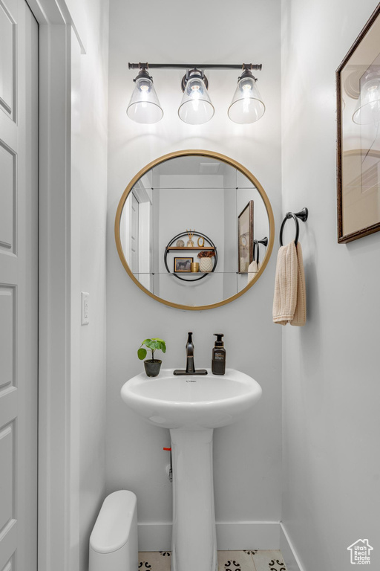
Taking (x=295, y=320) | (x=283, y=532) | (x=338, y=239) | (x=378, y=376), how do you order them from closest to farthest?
(x=378, y=376), (x=338, y=239), (x=295, y=320), (x=283, y=532)

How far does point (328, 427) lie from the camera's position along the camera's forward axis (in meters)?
1.11

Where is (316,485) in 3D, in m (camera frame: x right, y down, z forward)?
(0.45, 0.71, 1.19)

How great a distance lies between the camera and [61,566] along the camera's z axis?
1028mm

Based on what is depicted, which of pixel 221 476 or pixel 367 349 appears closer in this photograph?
pixel 367 349

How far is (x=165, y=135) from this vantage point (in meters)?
1.63

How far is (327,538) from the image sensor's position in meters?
1.09

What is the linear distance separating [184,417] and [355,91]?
1096 millimetres

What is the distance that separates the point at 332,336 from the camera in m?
1.09

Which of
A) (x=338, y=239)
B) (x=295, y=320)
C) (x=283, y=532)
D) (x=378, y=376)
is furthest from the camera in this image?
(x=283, y=532)

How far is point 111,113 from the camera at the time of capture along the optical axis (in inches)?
64.1

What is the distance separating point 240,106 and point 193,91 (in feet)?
0.73

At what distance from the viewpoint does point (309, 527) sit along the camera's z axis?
49.2 inches

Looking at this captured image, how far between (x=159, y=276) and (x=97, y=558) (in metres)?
1.07

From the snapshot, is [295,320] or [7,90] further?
[295,320]

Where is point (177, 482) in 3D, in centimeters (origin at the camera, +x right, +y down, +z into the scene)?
(-5, 79, 136)

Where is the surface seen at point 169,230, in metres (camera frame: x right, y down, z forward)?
(-0.10, -0.26, 1.61)

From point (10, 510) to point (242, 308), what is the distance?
1.14 metres

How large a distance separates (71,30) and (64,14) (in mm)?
45

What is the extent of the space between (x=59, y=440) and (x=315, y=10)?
171 cm

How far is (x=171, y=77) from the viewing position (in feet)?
5.39

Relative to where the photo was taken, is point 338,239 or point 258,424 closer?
point 338,239

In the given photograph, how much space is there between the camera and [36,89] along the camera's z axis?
1026 mm
